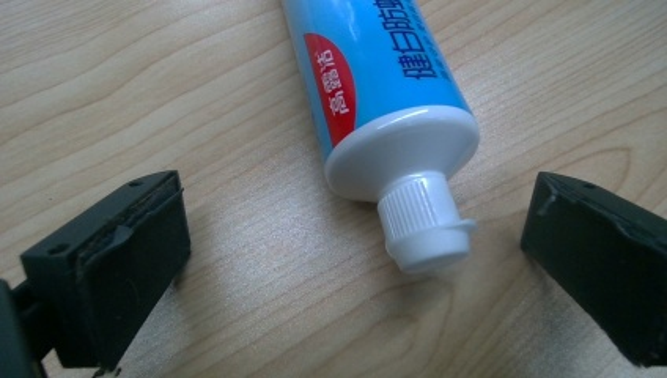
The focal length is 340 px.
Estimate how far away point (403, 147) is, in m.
0.07
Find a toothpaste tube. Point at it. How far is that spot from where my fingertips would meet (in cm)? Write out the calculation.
Where the fingertips would meet: pixel (364, 195), depth ≈ 11.2 cm
Toothpaste tube: pixel (376, 87), depth ≈ 7.3 cm
Ahead = object depth − fingertip depth = 7.3 − 11.2 = -3.9 cm
Right of the fingertips ≈ -0.1 cm
Down from the fingertips ≈ -2.4 cm
Distance = √(ahead² + right² + down²) = √((-3.9)² + (-0.1)² + (-2.4)²) = 4.6 cm
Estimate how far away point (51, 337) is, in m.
0.05
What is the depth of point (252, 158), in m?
0.11
